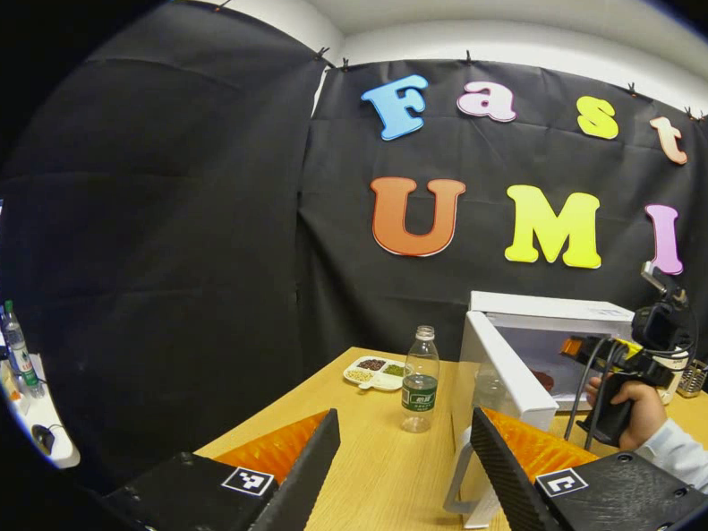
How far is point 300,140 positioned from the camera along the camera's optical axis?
87.4cm

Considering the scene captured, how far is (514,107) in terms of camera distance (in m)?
0.771

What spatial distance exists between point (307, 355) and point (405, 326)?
1.187 feet

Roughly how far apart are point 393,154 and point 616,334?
87.4 cm

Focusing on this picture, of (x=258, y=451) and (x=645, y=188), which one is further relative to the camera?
(x=645, y=188)

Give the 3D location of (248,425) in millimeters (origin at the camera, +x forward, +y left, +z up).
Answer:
(400, 200, -301)

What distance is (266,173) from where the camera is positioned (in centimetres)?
80.2

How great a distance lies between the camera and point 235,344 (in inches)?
29.81

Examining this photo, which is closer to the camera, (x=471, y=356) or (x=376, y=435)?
(x=471, y=356)

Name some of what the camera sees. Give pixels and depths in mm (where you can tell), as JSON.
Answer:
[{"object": "pale door handle", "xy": [462, 490]}, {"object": "divided snack dish", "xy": [374, 374], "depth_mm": 614}, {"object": "water bottle", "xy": [420, 380]}, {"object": "microwave door", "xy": [502, 382], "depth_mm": 196}, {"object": "wooden table", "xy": [381, 508]}]

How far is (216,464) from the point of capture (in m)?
0.071

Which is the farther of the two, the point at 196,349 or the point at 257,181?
the point at 257,181

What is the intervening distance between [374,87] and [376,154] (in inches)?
14.18

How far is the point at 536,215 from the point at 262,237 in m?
0.844

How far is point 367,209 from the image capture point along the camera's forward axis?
90.8 centimetres

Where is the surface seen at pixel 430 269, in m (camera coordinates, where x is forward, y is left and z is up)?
(0.852, -0.231, -0.011)

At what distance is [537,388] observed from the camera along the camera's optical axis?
16.7cm

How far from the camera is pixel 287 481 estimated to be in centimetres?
7.0
